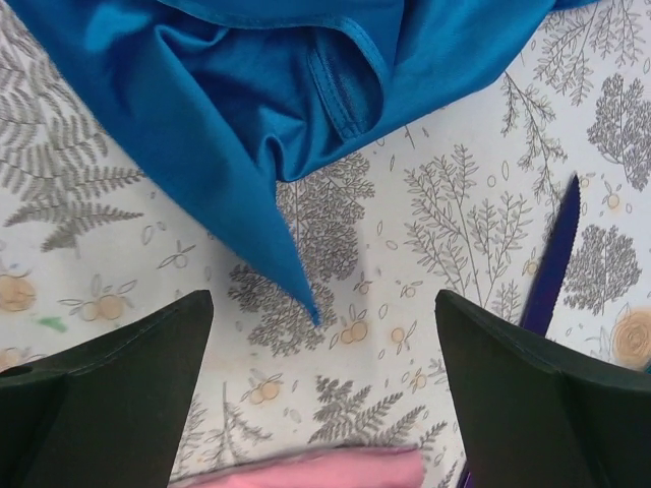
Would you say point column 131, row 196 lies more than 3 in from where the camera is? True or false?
True.
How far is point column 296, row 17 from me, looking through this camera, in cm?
18.7 cm.
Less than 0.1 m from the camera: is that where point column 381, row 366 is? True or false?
False.
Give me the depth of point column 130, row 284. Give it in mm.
201 mm.
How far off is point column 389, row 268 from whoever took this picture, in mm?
229 mm.
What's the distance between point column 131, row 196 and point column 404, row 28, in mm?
158 mm.
